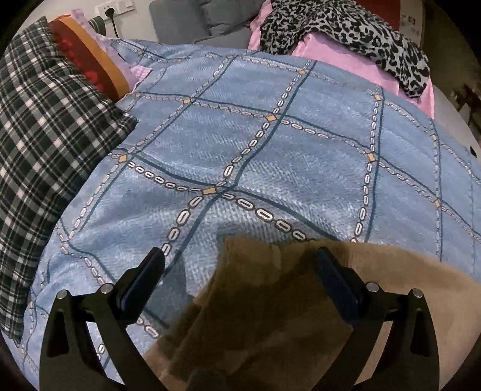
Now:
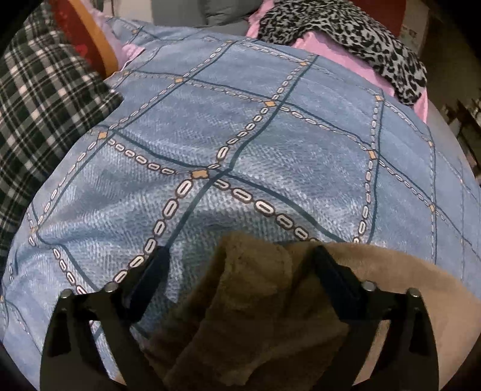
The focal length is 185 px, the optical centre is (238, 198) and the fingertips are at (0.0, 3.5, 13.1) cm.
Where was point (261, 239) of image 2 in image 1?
[259, 242]
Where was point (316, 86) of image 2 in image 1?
[314, 94]
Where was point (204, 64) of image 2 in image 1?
[209, 83]
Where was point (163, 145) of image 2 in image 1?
[178, 166]
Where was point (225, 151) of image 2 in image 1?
[230, 169]
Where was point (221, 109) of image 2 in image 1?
[227, 128]
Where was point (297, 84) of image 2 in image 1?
[296, 95]
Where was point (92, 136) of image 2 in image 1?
[113, 159]
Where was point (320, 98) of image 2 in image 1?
[318, 107]
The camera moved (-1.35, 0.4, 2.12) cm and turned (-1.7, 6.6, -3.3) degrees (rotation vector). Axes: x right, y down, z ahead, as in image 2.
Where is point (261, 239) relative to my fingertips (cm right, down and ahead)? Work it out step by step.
In image 1: (259, 242)
Lens distortion: small
With the camera's turn undone = (259, 242) rotated by (1.7, -6.6, 3.3) degrees = (235, 237)
Disparity in x = 235 - 261 = -26 px
Pixels from centre = 235 - 238 = -3 px
Depth = (focal length × move right - pixels from centre × move ahead) / disparity = (185 × (-1.35) - (-3) × 2.12) / (-26) = (-249.75 - (-6.36)) / (-26) = -243.39 / (-26) = 9.4 cm
Right of the camera = (x - centre x) × depth / focal length = (261 - 238) × 9.4 / 185 = 1.2 cm
Down from the camera = (y - centre y) × depth / focal length = (239 - 198) × 9.4 / 185 = 2.1 cm
From the fingertips = (right, down, depth) - fingertips = (1.2, 2.1, 9.4) - (0.0, 3.5, 13.1) = (1.2, -1.4, -3.7) cm
If I closed now, would that point be between the fingertips? no
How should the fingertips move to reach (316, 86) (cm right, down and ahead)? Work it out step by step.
In image 1: (314, 94)
Lens distortion: large, but it mostly cancels out here
With the camera's turn undone = (314, 94) rotated by (1.7, -6.6, 3.3) degrees = (297, 95)
Disparity in x = 297 - 316 = -19 px
Pixels from centre = 297 - 238 = 59 px
Depth = (focal length × move right - pixels from centre × move ahead) / disparity = (185 × (-1.35) - 59 × 2.12) / (-19) = (-249.75 - 125.08) / (-19) = -374.83 / (-19) = 19.7 cm
Right of the camera ≈ 10.3 cm
Down from the camera ≈ -14.8 cm
From the fingertips = (right, down, depth) - fingertips = (10.3, -14.8, 19.7) - (0.0, 3.5, 13.1) = (10.3, -18.3, 6.6) cm
If I closed now, would that point be between the fingertips? no
